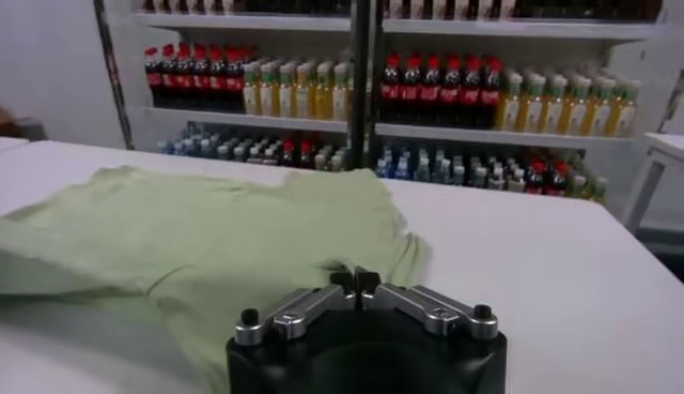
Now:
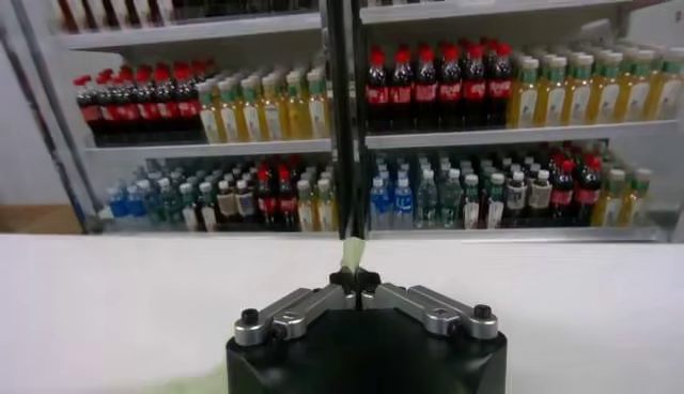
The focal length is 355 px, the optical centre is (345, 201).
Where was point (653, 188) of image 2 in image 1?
[608, 196]
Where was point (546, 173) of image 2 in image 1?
[521, 172]
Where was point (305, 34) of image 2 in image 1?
[336, 35]
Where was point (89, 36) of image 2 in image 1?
[162, 16]
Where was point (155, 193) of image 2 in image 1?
[196, 151]
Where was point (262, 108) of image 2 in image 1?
[294, 90]
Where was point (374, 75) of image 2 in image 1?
[389, 74]
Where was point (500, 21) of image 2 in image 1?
[502, 41]
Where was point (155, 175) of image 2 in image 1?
[198, 136]
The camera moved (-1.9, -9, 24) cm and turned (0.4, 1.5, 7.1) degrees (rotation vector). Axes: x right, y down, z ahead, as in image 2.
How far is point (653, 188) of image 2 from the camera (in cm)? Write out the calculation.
Same point in image 1: (608, 196)
Lens distortion: small
Corrected for the turn = (608, 196) rotated by (-0.4, -1.5, -7.1) degrees = (591, 167)
Parallax in x = 591 − 653 = -62 px
Pixels from centre = 591 − 345 = 246 px
Depth = (focal length × move right − pixels from centre × move ahead) / parallax = (355 × (-1.9) − 246 × 24) / (-62) = (-674.5 − 5904) / (-62) = -6578.5 / (-62) = 106.1 cm
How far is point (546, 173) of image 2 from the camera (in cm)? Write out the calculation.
Same point in image 1: (521, 172)
Lens distortion: small
Corrected for the turn = (521, 172) rotated by (-0.4, -1.5, -7.1) degrees = (505, 154)
Parallax in x = 505 − 546 = -41 px
Pixels from centre = 505 − 345 = 160 px
Depth = (focal length × move right − pixels from centre × move ahead) / parallax = (355 × (-1.9) − 160 × 24) / (-41) = (-674.5 − 3840) / (-41) = -4514.5 / (-41) = 110.1 cm
